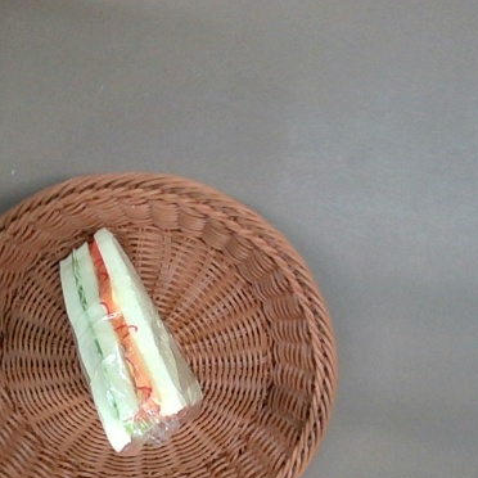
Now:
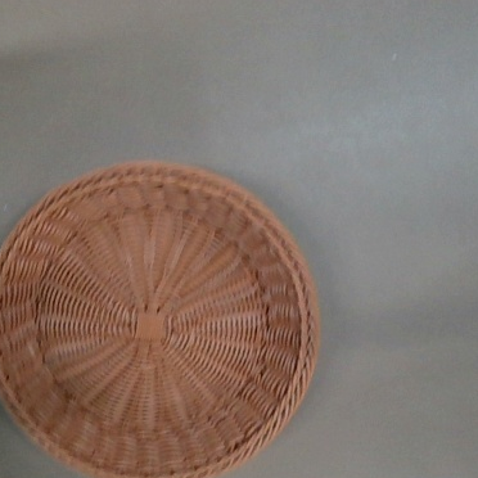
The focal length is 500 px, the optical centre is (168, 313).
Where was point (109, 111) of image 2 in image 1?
[172, 105]
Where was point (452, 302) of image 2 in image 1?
[464, 439]
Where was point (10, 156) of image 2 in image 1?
[38, 115]
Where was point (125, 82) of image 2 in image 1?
[201, 79]
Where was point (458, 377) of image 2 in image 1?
out of view
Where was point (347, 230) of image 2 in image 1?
[385, 328]
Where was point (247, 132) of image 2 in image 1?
[317, 185]
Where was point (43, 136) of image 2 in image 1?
[84, 107]
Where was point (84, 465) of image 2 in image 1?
out of view
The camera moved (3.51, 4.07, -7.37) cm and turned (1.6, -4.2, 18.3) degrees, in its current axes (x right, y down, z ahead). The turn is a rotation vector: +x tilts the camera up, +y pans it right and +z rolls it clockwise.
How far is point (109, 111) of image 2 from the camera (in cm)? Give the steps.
In image 1: (172, 105)
Lens distortion: small
With the camera's turn undone = (172, 105) rotated by (-1.6, 4.2, -18.3) degrees = (145, 125)
Disparity in x = 145 − 109 = 36 px
Pixels from centre = 145 − 168 = -23 px
Depth = (focal length × move right − pixels from centre × move ahead) ÷ disparity = (500 × 3.51 − (-23) × (-7.37)) ÷ 36 = (1755 − 169.51) ÷ 36 = 1585.49 ÷ 36 = 44.0 cm
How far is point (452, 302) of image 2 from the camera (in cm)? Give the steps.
In image 1: (464, 439)
Lens distortion: small
With the camera's turn undone = (464, 439) rotated by (-1.6, 4.2, -18.3) degrees = (546, 349)
Disparity in x = 546 − 452 = 94 px
Pixels from centre = 546 − 168 = 378 px
Depth = (focal length × move right − pixels from centre × move ahead) ÷ disparity = (500 × 3.51 − 378 × (-7.37)) ÷ 94 = (1755 − (-2785.86)) ÷ 94 = 4540.86 ÷ 94 = 48.3 cm
